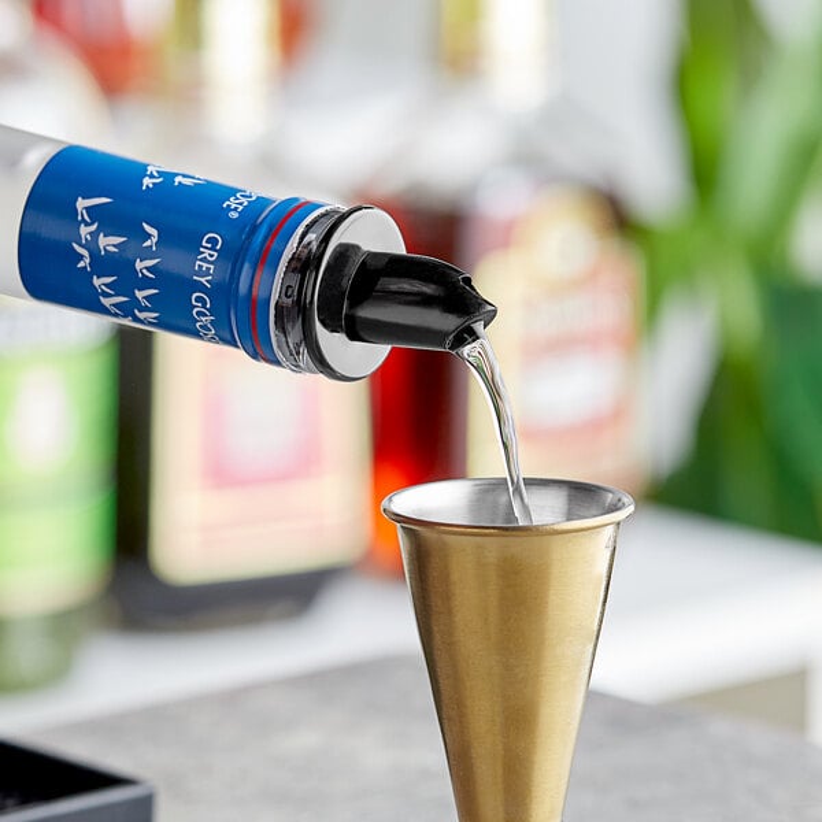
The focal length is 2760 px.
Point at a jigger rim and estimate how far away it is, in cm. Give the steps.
Location: (539, 485)
Edges: (382, 504), (634, 504)
Apparent span = 634 - 382 = 252 px
Real span ≈ 4.3 cm
Distance from the camera = focal length × real span / apparent span = 2760 × 4.3 / 252 = 47.1 cm
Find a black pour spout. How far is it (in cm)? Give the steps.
Location: (400, 300)
Edges: (324, 288), (495, 315)
Apparent span = √((495 - 324)² + (315 - 288)²) = 173 px
Real span ≈ 2.9 cm
Distance from the camera = focal length × real span / apparent span = 2760 × 2.9 / 173 = 46.3 cm
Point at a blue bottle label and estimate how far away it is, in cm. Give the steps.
Location: (155, 247)
Edges: (23, 214), (276, 274)
Apparent span = √((276 - 23)² + (274 - 214)²) = 260 px
Real span ≈ 4.5 cm
Distance from the camera = focal length × real span / apparent span = 2760 × 4.5 / 260 = 47.8 cm
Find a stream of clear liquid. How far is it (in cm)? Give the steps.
Location: (500, 415)
Edges: (474, 326), (529, 524)
Apparent span = √((529 - 474)² + (524 - 326)²) = 205 px
Real span ≈ 3.5 cm
Distance from the camera = focal length × real span / apparent span = 2760 × 3.5 / 205 = 47.1 cm
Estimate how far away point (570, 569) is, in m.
0.464
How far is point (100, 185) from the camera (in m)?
0.481
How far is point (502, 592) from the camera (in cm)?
46.2
